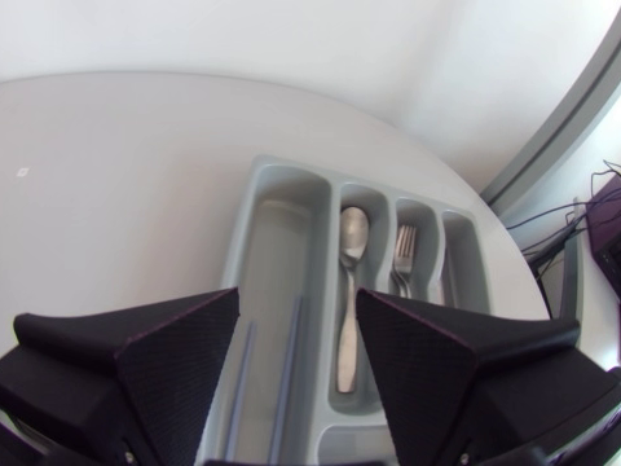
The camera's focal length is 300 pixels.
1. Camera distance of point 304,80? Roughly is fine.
20 inches
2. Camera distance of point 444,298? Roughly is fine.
13 inches
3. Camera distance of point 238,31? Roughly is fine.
16 inches
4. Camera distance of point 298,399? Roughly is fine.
9 inches
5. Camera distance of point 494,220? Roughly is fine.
18 inches
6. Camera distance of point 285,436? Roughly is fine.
8 inches
